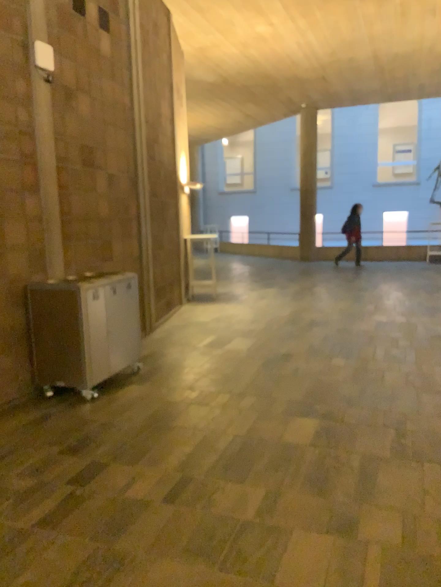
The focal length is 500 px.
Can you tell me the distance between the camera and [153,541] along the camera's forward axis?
2359 mm

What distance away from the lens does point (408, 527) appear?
95.6 inches

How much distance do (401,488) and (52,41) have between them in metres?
4.53

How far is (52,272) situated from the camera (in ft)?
15.0

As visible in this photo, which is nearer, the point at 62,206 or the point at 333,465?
the point at 333,465

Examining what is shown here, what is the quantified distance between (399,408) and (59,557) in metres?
2.67

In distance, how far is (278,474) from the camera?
292 cm

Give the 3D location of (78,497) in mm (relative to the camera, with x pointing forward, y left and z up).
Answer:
(2746, 784, -1169)

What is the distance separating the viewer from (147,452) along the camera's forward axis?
326cm

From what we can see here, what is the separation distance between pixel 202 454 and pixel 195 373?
1595 mm

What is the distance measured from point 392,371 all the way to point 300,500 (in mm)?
2369

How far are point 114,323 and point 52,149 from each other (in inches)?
66.9

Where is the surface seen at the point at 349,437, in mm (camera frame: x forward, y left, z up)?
(3377, -883, -1030)

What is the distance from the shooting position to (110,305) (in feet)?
15.1

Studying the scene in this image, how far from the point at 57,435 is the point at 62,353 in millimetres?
929

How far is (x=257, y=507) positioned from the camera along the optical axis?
2605 millimetres

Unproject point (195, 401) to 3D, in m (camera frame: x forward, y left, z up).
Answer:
(4.11, 0.20, -0.95)

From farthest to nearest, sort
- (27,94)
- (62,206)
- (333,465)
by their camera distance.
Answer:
1. (62,206)
2. (27,94)
3. (333,465)

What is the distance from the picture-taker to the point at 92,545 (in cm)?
235

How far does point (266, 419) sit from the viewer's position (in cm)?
371

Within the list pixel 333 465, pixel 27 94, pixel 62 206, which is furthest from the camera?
pixel 62 206

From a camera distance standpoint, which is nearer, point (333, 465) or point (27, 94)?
point (333, 465)
